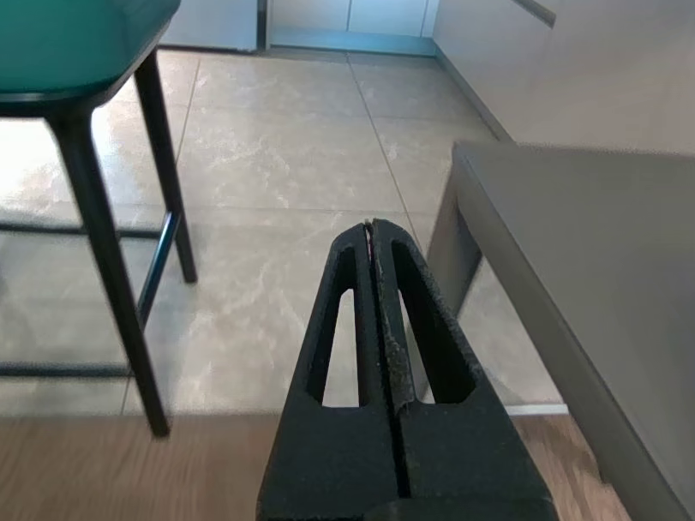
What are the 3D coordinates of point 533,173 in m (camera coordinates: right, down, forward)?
(0.158, -0.074, 0.473)

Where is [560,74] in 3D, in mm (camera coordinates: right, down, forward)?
(548, -481, 1435)

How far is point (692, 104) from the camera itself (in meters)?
1.003

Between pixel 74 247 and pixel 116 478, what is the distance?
0.603 meters

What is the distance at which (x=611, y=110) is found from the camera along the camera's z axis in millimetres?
1231

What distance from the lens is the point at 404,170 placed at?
5.551 ft

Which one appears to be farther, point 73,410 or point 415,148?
point 415,148

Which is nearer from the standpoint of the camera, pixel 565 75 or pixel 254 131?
pixel 565 75

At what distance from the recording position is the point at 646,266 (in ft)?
1.236

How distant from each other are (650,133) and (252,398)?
93.0cm

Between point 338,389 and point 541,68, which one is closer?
point 338,389

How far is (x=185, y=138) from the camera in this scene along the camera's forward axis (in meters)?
1.688

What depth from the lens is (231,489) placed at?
2.724 ft

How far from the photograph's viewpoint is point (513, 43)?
1.695 metres

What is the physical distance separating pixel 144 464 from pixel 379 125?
55.16 inches

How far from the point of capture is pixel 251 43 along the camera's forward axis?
2301mm

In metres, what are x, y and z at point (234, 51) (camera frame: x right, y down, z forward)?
(-0.486, -0.895, 2.326)

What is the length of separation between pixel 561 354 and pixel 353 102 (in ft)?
6.068

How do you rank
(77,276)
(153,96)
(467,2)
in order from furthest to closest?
1. (467,2)
2. (77,276)
3. (153,96)

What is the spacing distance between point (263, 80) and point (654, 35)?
140.9 cm

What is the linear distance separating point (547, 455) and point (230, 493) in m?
0.535

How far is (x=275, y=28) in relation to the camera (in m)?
2.383

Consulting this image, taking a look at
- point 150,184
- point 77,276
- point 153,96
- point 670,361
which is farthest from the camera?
point 150,184
